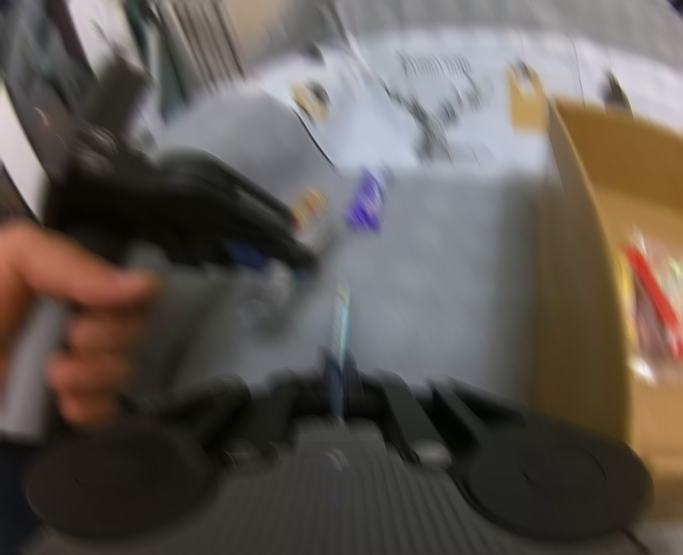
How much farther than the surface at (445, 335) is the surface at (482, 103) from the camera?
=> by 16.6 centimetres
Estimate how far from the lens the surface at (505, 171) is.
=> Its depth is about 38.0 centimetres.
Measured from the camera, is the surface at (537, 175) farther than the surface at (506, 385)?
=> Yes
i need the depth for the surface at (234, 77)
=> That's 79.9 centimetres.
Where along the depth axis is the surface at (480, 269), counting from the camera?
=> 28.8 centimetres from the camera.
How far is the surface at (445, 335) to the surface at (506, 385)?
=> About 6.7 centimetres.
